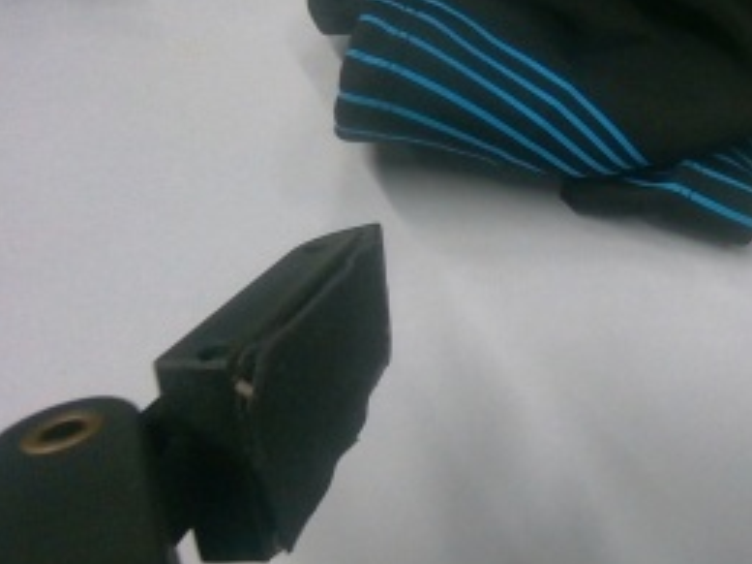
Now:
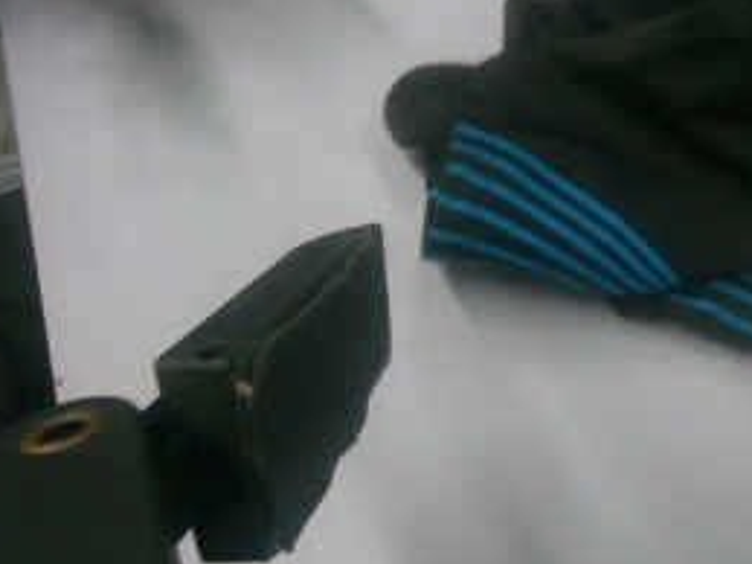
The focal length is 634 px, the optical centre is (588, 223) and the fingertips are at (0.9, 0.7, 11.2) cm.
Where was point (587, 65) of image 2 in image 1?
out of view
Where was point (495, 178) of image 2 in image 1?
[417, 35]
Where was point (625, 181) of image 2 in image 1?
[576, 45]
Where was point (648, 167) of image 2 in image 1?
[603, 28]
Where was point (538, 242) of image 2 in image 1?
[473, 110]
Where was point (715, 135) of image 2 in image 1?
out of view
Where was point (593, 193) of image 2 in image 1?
[538, 57]
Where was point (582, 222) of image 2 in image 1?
[525, 89]
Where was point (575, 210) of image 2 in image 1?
[516, 76]
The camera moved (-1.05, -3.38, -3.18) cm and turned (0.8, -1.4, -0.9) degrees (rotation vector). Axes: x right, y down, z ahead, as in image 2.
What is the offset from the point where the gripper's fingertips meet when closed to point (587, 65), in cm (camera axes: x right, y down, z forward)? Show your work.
Match in image 1: out of view, so can't triangulate
Estimated depth ≈ 22.1 cm
Right of the camera = (x - centre x) · depth / focal length = (587 - 588) · 22.1 / 634 = 0.0 cm
Down from the camera = (y - centre y) · depth / focal length = (65 - 223) · 22.1 / 634 = -5.5 cm
Offset = (right, down, depth) - fingertips = (0.0, -5.5, 22.1) - (0.9, 0.7, 11.2) = (-0.9, -6.2, 10.9) cm
Between the fingers? no
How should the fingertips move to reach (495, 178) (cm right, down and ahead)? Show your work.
Match in image 1: (417, 35)
Lens distortion: small
With the camera's turn undone = (417, 35) rotated by (-0.8, 1.4, 0.9) degrees = (437, 43)
Shift in y = 43 - 178 = -135 px
Pixels from centre = 43 - 223 = -180 px
Depth = (focal length · move down - pixels from centre · move ahead) / shift = (634 · (-3.38) - (-180) · (-3.18)) / (-135) = (-2142.92 - 572.4) / (-135) = -2715.32 / (-135) = 20.1 cm
Right of the camera = (x - centre x) · depth / focal length = (495 - 588) · 20.1 / 634 = -2.9 cm
Down from the camera = (y - centre y) · depth / focal length = (178 - 223) · 20.1 / 634 = -1.4 cm
Offset = (right, down, depth) - fingertips = (-2.9, -1.4, 20.1) - (0.9, 0.7, 11.2) = (-3.8, -2.1, 8.9) cm
Between the fingers? no
